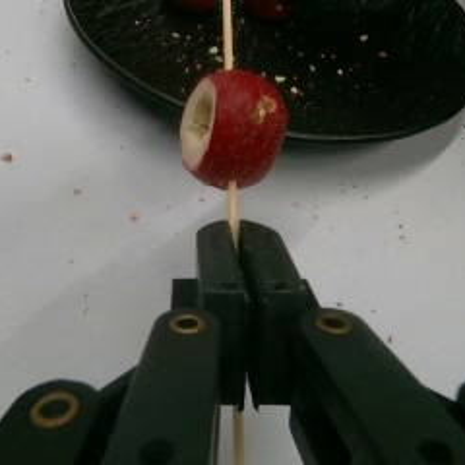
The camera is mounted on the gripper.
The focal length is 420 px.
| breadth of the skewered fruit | 0.9 inches. |
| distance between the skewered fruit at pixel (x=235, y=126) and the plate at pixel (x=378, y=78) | 5.9 inches. |
